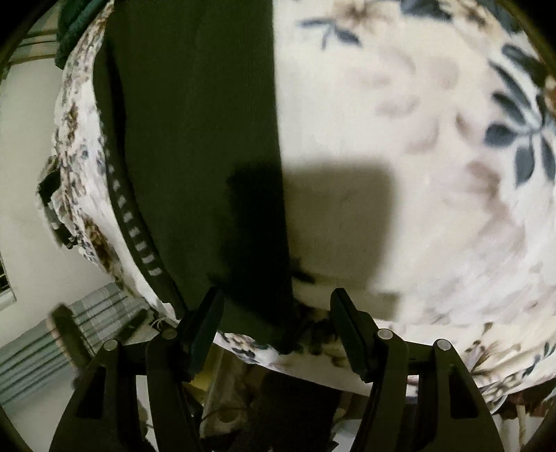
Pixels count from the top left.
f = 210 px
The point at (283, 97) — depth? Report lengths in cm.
9.3 cm from the camera.
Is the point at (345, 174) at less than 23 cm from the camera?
Yes.
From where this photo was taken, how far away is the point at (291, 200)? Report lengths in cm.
Close to 11.4 cm.
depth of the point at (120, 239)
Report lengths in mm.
Approximately 245 mm.
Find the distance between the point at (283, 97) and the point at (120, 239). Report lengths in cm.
Roughly 28.2 cm in a straight line.
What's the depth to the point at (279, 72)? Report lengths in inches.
Approximately 3.5 in.
